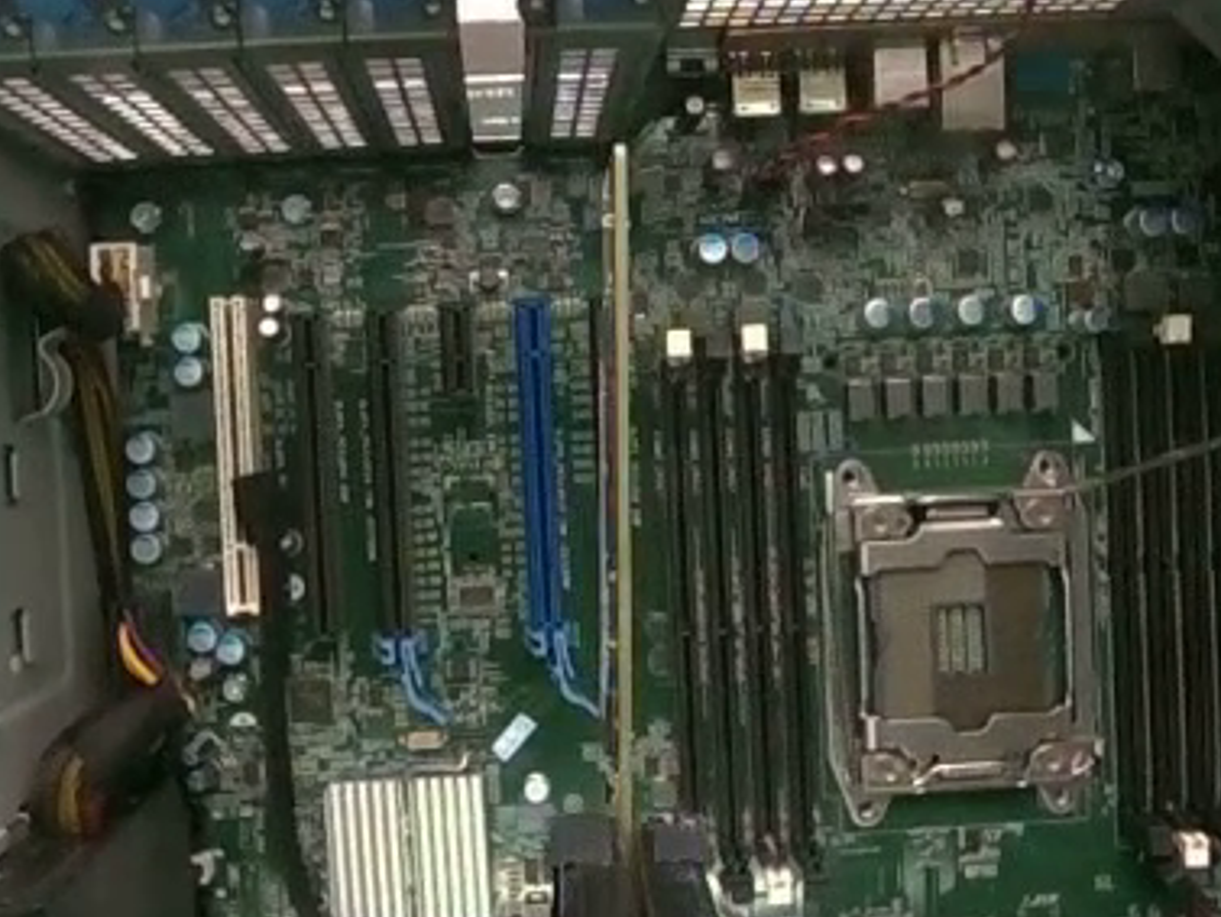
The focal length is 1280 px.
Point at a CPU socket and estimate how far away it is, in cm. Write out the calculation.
Location: (963, 672)
Opposite edges: (954, 496), (964, 788)
Apparent size = sqrt((964 - 954)^2 + (788 - 496)^2) = 292 px
Actual size ≈ 8.2 cm
Distance from the camera = focal length * actual size / apparent size = 1280 * 8.2 / 292 = 35.9 cm
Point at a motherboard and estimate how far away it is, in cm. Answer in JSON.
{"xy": [927, 471], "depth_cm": 36.1}
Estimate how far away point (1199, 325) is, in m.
0.346
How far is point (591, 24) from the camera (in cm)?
25.0
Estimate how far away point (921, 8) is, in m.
0.314
